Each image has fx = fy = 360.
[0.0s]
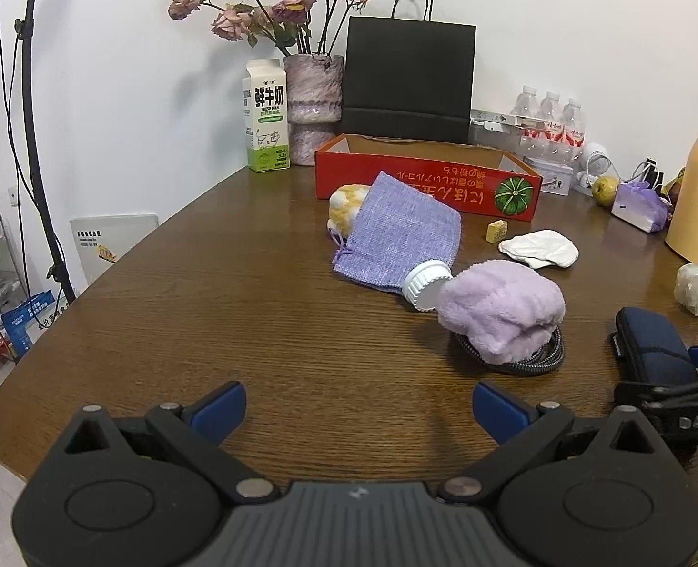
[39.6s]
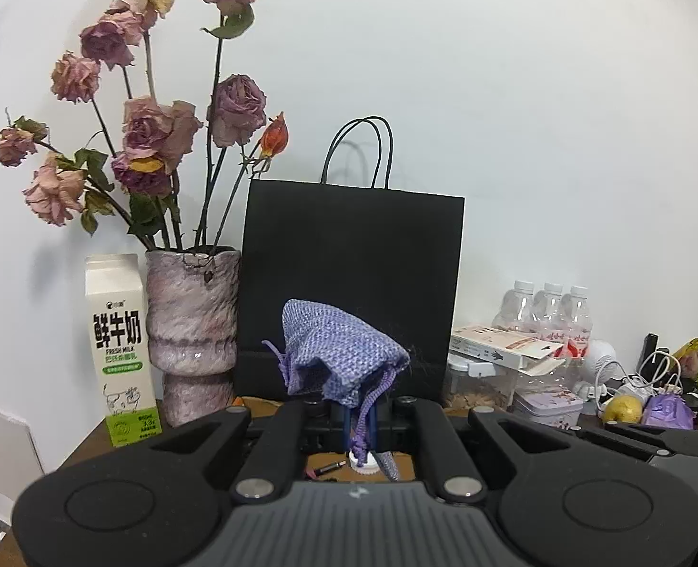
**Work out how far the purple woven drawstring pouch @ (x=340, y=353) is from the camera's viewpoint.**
Roughly 12.0 cm from the viewpoint.

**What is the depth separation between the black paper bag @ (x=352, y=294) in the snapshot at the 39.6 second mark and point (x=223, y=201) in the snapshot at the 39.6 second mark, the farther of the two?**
About 7.7 cm further away.

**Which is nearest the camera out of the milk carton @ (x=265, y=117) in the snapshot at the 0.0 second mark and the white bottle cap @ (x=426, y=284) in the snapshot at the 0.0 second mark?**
The nearer one is the white bottle cap.

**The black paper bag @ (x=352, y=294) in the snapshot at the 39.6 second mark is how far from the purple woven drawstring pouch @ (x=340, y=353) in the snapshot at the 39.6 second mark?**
Just about 28.3 cm.

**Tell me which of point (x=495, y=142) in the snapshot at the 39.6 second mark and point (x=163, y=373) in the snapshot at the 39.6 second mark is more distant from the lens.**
The farther one is point (x=495, y=142) in the snapshot at the 39.6 second mark.

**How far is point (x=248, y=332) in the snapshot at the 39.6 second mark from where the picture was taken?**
Roughly 39.9 cm from the viewpoint.

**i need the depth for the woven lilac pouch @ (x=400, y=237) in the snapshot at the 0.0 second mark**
Its depth is about 31.1 cm.

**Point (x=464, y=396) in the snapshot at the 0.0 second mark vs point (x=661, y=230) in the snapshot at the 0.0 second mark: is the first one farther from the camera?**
no

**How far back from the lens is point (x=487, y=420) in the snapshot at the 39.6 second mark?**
8.6 cm or so.

